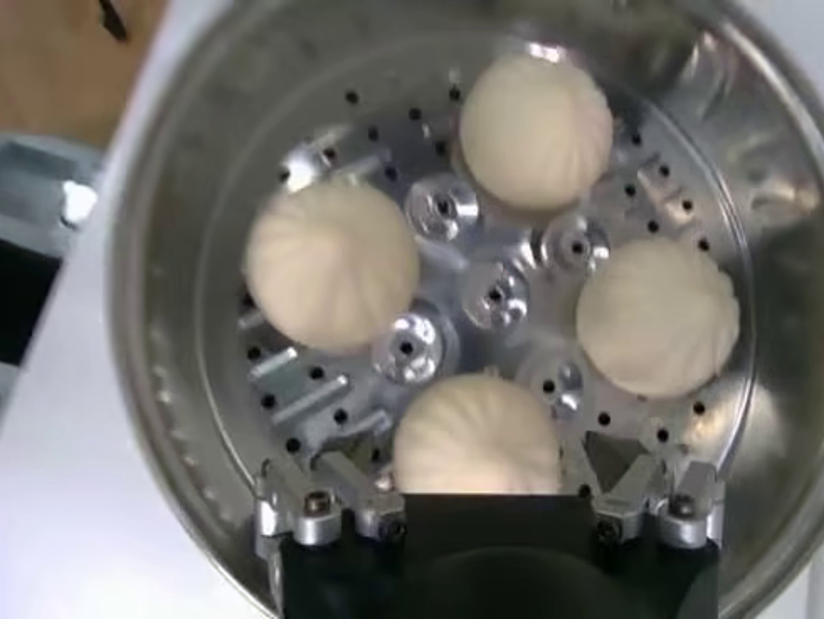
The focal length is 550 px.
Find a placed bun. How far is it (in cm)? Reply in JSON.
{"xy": [332, 244], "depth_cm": 22.8}
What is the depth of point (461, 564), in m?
0.132
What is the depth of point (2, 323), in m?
0.739
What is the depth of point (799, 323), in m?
0.235
